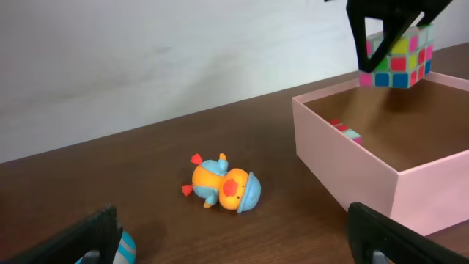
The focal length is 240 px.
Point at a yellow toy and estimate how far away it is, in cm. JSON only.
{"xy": [231, 186], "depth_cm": 29.1}
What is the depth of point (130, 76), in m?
0.552
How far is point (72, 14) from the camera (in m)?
0.477
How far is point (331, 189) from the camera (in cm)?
30.2
